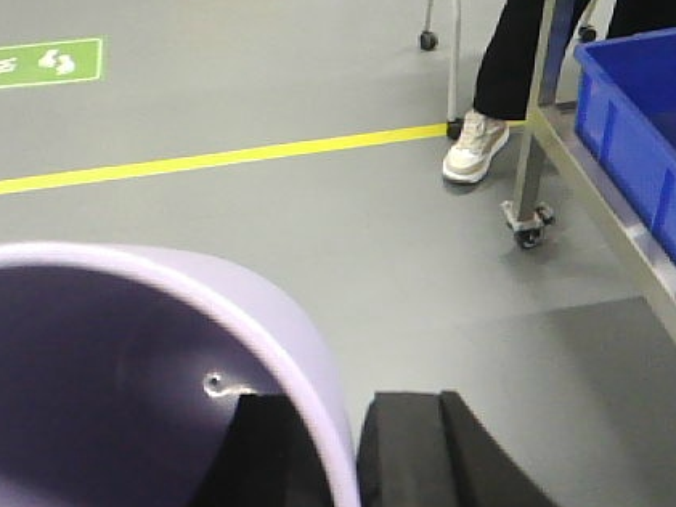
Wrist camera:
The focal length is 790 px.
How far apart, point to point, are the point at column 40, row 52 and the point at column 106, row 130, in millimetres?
552
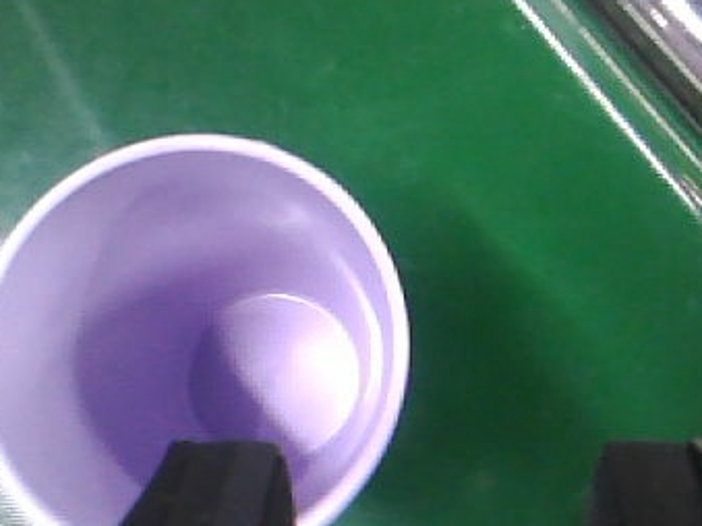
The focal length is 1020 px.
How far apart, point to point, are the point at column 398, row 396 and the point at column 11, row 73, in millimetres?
183
